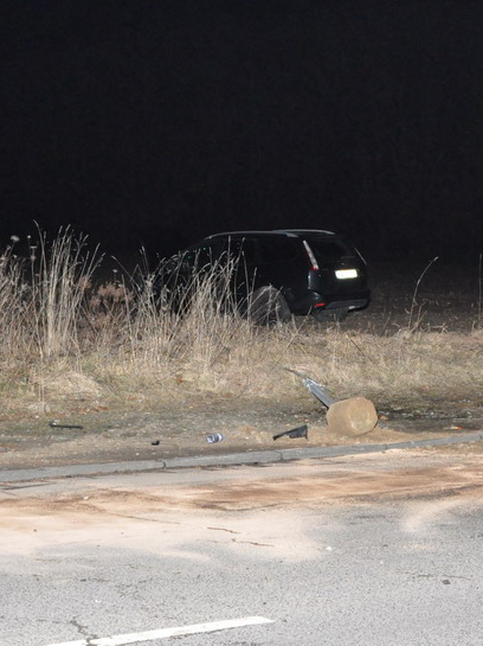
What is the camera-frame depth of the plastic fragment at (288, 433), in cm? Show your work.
Edge pixels: (272, 436), (308, 434)
True size across the view ≈ 32.8 cm
Apparent size = √((308 - 272)² + (436 - 434)²) = 36 px
Focal length ≈ 1310 px
Distance from the camera = focal length × true size / apparent size = 1310 × 32.8 / 36 = 1193.6 cm
